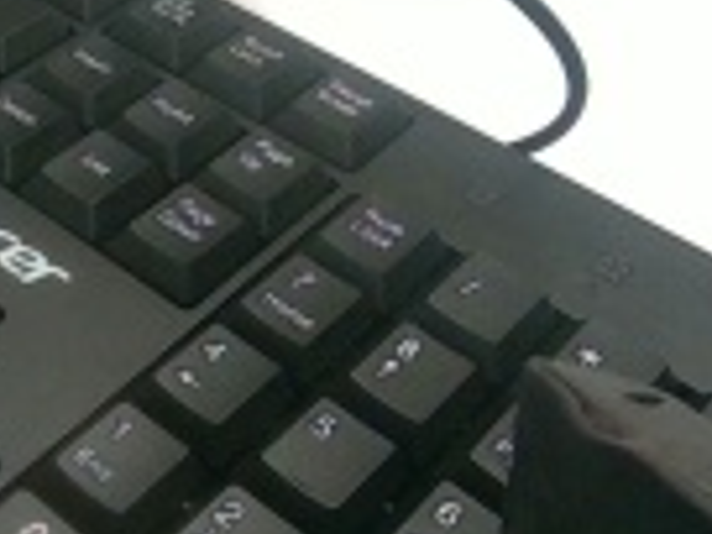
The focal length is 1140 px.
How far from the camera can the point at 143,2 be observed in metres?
0.213

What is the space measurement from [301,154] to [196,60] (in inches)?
1.30

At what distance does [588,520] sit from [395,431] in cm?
6.6

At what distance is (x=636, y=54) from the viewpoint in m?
0.267

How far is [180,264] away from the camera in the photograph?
16.8 cm

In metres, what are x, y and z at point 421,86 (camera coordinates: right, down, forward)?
(0.012, -0.036, 0.246)

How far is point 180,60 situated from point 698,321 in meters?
0.095

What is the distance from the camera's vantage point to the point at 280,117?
20.0 centimetres

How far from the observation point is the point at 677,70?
26.5cm

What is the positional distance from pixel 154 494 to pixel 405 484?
1.34 inches

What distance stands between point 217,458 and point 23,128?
0.225 feet

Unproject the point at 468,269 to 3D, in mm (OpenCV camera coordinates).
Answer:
(16, 1, 179)

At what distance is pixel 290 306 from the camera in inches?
6.57

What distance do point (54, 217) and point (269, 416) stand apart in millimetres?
50

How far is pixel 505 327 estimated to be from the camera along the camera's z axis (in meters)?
0.171

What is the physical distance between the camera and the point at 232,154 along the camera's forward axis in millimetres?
188

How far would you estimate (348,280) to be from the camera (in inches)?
6.96

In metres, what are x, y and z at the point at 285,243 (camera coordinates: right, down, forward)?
(-0.011, -0.004, 0.181)
